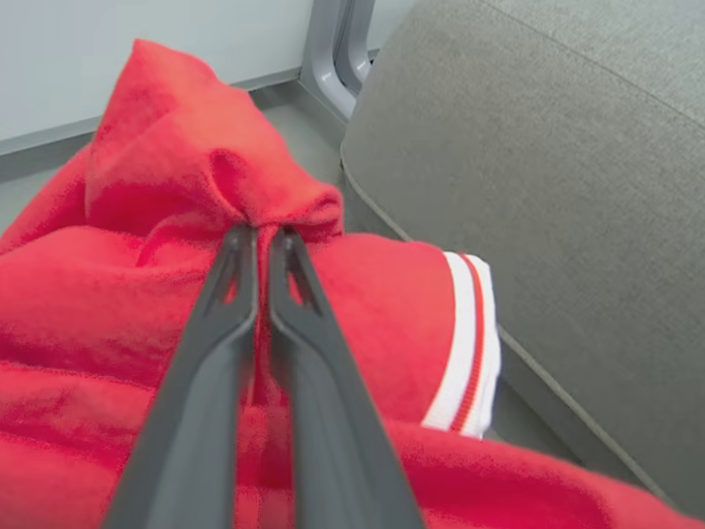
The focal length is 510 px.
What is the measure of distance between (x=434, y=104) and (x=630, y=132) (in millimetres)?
139

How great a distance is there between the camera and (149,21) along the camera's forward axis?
1.653 ft

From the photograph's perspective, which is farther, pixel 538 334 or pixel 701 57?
pixel 538 334

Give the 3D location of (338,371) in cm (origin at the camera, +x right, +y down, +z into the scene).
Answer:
(-0.2, 1.5, 7.6)

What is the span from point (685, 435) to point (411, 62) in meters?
0.333

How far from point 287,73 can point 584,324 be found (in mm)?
513

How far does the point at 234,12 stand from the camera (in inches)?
22.62

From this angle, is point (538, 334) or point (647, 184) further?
point (538, 334)

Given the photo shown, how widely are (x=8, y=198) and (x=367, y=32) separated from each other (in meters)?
0.550

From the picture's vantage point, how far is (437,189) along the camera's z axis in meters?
0.451

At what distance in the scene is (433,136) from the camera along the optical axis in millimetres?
434

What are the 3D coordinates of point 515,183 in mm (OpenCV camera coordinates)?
(119, -62, 398)

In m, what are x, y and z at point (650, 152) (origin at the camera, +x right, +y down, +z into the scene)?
(0.184, -0.071, 0.345)

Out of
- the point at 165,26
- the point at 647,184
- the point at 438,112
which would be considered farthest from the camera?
the point at 165,26

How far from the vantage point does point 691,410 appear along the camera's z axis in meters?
0.377

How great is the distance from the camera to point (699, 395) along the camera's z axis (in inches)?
14.52

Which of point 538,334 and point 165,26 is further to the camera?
point 165,26

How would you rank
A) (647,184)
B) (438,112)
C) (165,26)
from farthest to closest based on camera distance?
(165,26), (438,112), (647,184)

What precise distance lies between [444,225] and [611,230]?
0.432 ft

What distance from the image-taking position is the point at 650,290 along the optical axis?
364 millimetres

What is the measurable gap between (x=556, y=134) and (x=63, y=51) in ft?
1.529

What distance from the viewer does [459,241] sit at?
0.458 m

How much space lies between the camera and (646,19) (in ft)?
1.227
